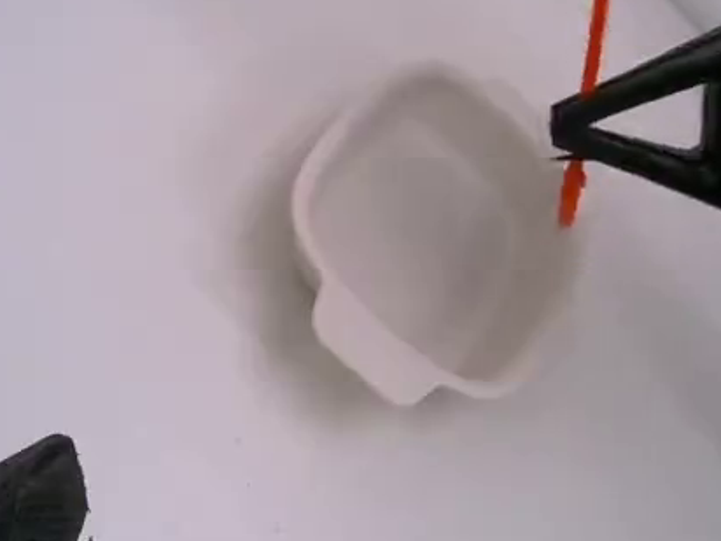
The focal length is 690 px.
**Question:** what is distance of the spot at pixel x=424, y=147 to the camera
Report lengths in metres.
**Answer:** The depth is 0.405 metres.

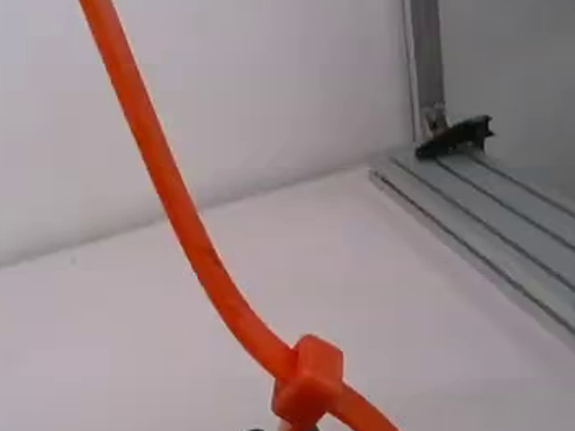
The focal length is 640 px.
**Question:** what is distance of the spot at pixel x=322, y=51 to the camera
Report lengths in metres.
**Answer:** The depth is 0.858 metres.

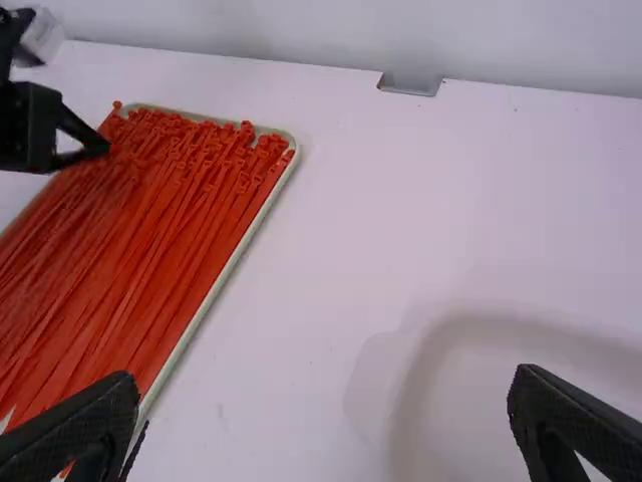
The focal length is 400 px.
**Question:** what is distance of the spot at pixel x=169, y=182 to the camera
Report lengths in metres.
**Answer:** The depth is 0.387 metres.

